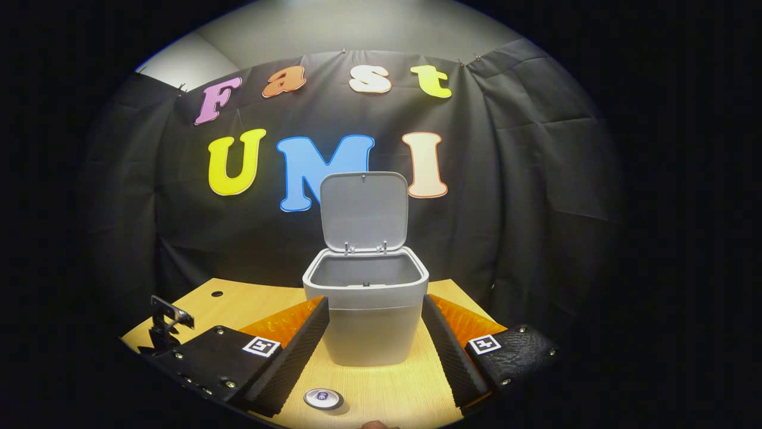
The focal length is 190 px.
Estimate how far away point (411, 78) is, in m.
0.606
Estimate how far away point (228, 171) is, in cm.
56.7
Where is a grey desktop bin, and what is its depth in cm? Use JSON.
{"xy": [366, 273], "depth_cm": 42.9}
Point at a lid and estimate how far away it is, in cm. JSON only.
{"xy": [364, 197], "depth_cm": 39.7}
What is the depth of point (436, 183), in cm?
68.0
